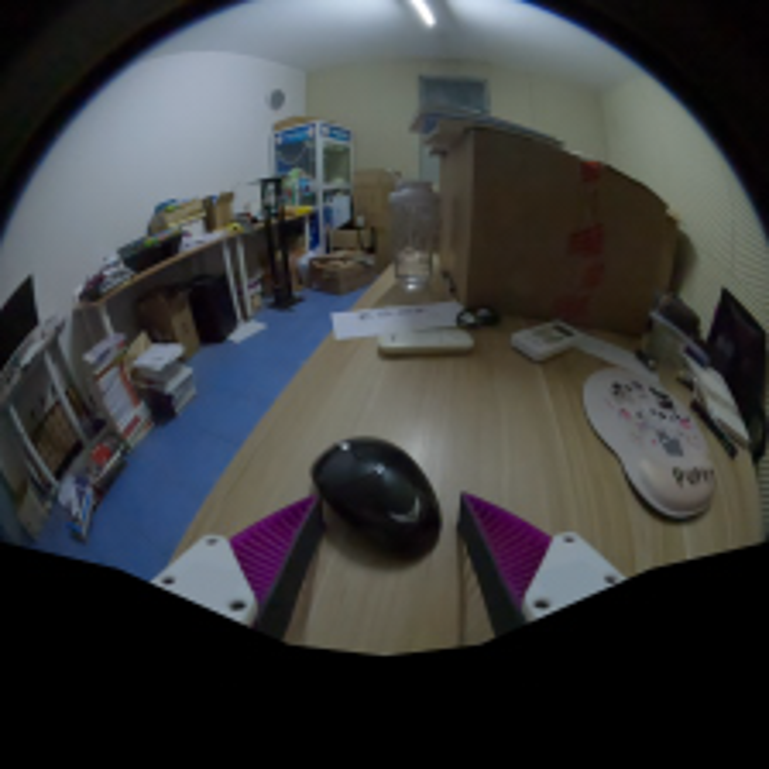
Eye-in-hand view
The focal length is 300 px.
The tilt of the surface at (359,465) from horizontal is 10°.
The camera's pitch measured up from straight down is 54°.
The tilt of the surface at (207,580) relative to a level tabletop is 34°.
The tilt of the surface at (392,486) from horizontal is 20°.
